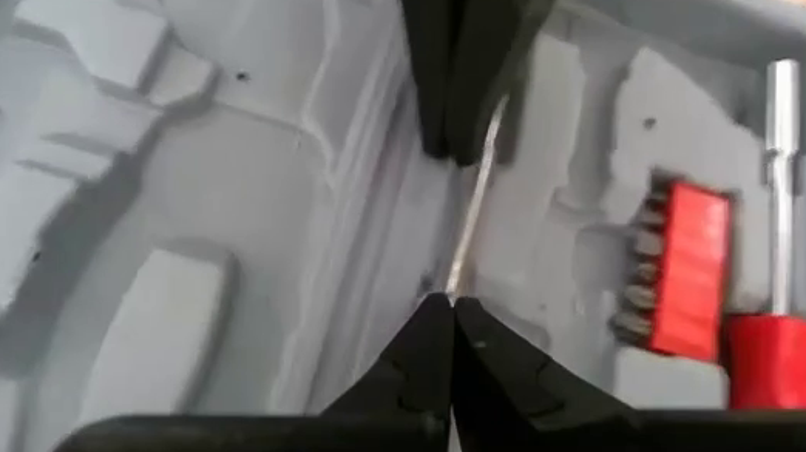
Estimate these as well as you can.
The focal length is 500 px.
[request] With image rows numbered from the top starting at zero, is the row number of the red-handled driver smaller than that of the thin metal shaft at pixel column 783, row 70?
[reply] no
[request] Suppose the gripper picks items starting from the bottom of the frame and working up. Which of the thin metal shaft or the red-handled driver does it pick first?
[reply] the red-handled driver
